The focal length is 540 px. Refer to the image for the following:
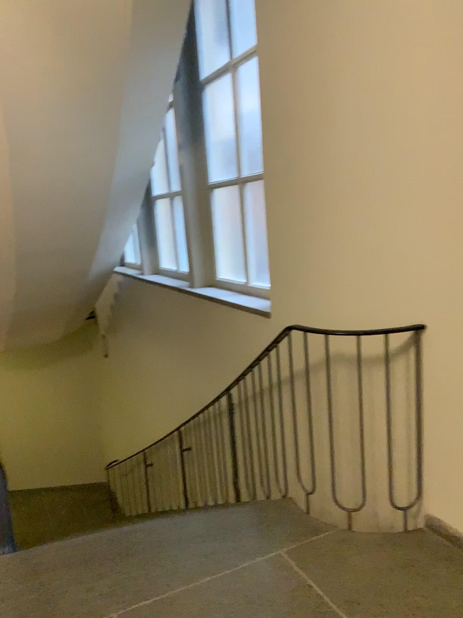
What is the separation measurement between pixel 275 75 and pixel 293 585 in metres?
2.59

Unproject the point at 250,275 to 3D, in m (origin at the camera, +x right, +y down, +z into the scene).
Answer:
(0.16, -0.29, 4.62)

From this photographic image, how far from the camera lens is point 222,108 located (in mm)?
4387

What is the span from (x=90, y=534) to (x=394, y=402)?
5.10ft

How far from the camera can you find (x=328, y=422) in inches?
120

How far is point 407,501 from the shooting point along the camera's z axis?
2508mm

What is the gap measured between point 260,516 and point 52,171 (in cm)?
295

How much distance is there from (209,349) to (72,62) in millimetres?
2409

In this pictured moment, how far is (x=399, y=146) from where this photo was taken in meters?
2.25

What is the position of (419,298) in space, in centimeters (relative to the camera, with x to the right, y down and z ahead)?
(80, -4, 227)

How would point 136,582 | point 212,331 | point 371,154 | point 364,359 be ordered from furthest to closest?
point 212,331 > point 364,359 > point 371,154 > point 136,582

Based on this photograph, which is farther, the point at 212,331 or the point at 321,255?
the point at 212,331

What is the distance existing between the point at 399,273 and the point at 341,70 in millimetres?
1003

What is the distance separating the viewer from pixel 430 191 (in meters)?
2.13

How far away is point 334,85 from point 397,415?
5.24 feet

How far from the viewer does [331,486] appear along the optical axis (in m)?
3.10

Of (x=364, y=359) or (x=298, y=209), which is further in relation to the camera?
(x=298, y=209)

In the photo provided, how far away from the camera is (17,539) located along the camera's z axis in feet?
8.38

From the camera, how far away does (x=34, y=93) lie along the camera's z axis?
3349mm

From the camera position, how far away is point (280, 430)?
308cm

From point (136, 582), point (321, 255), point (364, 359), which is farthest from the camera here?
point (321, 255)

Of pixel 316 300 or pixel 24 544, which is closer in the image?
pixel 24 544

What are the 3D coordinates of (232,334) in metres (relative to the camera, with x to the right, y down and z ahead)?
(0.01, 0.20, 4.21)
